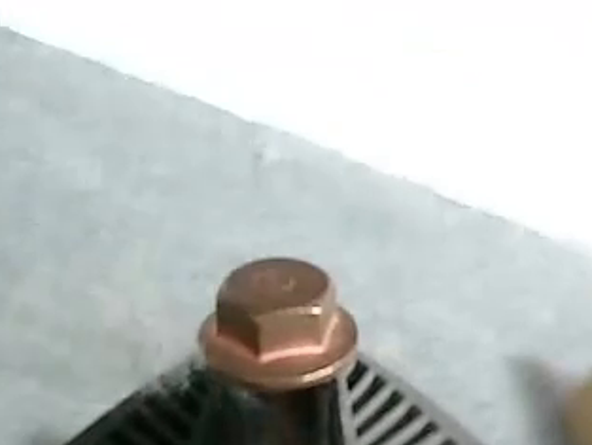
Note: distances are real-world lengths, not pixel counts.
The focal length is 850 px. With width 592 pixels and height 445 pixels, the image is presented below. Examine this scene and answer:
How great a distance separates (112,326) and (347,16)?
0.738 feet

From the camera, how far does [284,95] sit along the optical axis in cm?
48.3

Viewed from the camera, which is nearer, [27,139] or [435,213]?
[27,139]

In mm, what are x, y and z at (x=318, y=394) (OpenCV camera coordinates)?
(3, 24, 118)

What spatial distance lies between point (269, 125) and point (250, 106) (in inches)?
0.67

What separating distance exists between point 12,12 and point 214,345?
368 millimetres

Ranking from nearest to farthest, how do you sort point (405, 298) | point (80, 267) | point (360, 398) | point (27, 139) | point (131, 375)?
1. point (360, 398)
2. point (131, 375)
3. point (80, 267)
4. point (27, 139)
5. point (405, 298)

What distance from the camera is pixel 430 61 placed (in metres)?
0.480

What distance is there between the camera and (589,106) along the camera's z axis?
1.674 feet

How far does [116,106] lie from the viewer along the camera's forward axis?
1.440 ft

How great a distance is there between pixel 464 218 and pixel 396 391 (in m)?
0.423

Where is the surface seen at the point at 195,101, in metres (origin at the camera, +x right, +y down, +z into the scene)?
(-0.056, -0.068, 0.477)

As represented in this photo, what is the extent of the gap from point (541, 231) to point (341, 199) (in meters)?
0.163

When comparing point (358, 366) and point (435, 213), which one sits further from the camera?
point (435, 213)

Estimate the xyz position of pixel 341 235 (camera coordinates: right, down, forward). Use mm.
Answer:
(24, 7, 447)

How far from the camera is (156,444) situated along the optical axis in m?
0.107

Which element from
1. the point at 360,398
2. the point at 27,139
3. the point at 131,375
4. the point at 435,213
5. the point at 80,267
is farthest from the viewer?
the point at 435,213

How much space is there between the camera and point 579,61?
0.491 metres

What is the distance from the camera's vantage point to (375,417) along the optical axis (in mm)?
109

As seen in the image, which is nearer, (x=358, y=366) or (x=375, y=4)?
(x=358, y=366)

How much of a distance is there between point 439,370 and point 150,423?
30.5cm

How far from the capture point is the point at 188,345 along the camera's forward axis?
33.2 cm

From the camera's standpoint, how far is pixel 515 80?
1.619 ft
